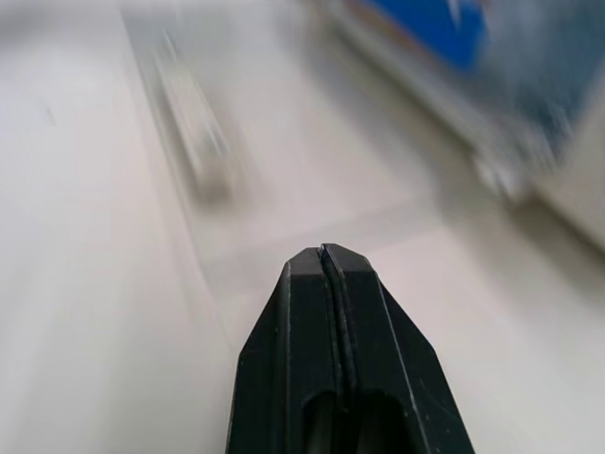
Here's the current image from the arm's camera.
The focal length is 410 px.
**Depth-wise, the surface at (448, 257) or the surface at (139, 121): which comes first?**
the surface at (448, 257)

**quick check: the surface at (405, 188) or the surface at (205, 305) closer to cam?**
the surface at (205, 305)

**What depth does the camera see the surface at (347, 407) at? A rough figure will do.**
6 cm

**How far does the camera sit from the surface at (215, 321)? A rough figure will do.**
15 cm

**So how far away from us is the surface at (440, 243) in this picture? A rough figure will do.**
18 cm

